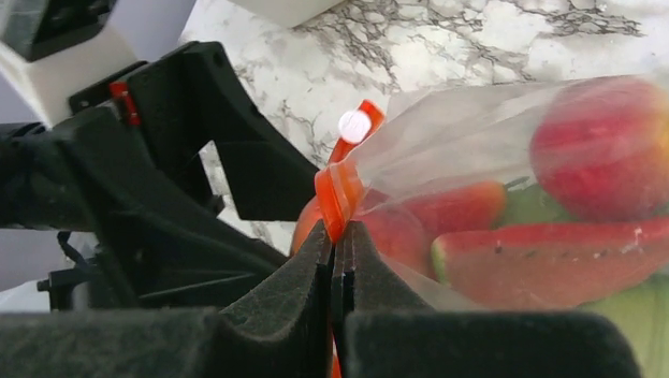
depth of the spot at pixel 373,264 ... 0.102 meters
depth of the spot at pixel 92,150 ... 0.166 meters
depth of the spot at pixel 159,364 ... 0.033 meters
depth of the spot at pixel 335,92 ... 0.475 meters
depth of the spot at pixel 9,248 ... 0.660 meters
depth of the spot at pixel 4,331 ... 0.035 meters
